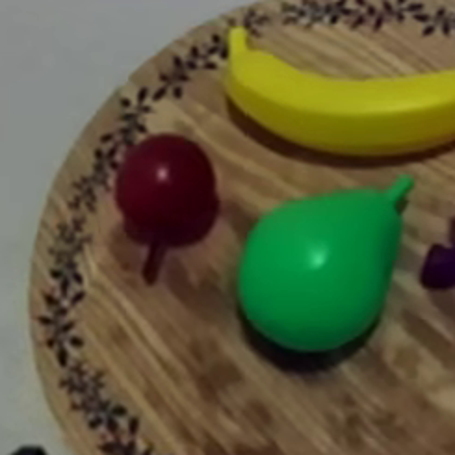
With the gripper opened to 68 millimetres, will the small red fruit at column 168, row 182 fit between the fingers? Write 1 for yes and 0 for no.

1

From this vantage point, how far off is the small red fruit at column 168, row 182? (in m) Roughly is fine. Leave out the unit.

0.33

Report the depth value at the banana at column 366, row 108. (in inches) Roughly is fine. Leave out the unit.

13

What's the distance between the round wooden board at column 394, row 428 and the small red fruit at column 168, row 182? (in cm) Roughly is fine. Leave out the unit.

16

